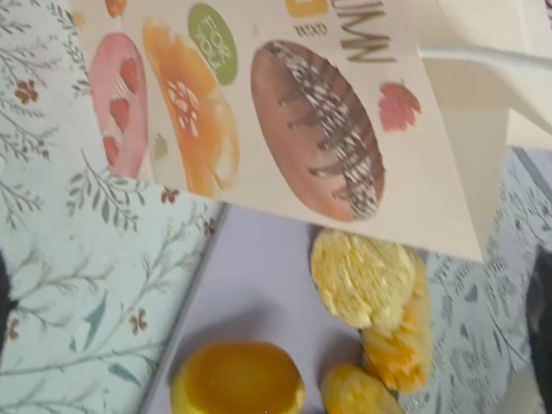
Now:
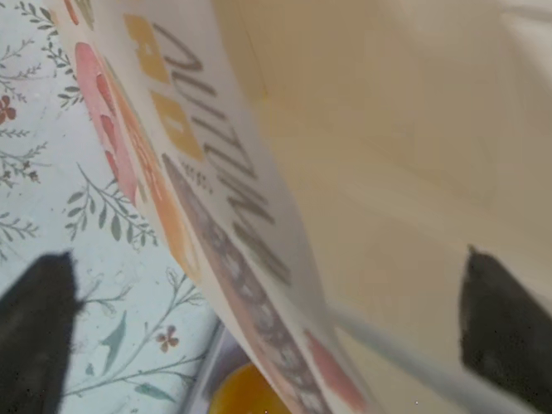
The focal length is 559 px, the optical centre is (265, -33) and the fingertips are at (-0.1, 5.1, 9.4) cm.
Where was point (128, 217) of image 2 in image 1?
[116, 202]
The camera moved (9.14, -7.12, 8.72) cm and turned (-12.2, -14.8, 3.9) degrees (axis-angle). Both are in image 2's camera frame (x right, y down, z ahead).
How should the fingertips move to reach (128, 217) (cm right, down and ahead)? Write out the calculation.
Same point in image 1: (116, 202)
Lens distortion: small
Corrected for the turn = (116, 202) rotated by (12.2, 14.8, -3.9) degrees = (280, 70)
Shift in x = 280 - 128 = 152 px
Pixels from centre = 280 - 265 = 15 px
Depth = (focal length * move right - pixels from centre * move ahead) / shift = (559 * 9.14 - 15 * 8.72) / 152 = (5109.26 - 130.8) / 152 = 4978.46 / 152 = 32.8 cm
Right of the camera: about -8.0 cm
Down from the camera: about 13.7 cm
Offset = (right, down, depth) - fingertips = (-8.0, 13.7, 32.8) - (-0.1, 5.1, 9.4) = (-7.9, 8.6, 23.4) cm
Would the fingertips close on that exact spot? no
